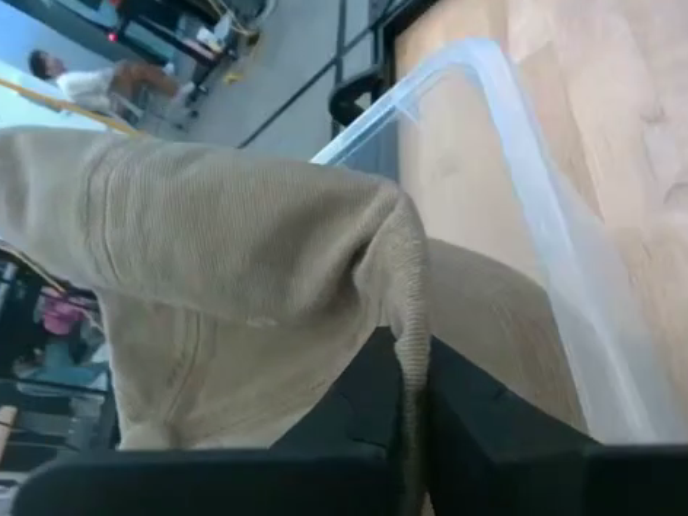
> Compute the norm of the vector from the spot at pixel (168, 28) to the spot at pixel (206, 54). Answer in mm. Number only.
354
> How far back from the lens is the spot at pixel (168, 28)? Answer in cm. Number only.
401.1
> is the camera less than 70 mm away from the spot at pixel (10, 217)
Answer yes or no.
no
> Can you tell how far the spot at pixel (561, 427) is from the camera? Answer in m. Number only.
0.061
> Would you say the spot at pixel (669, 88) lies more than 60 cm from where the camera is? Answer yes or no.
no
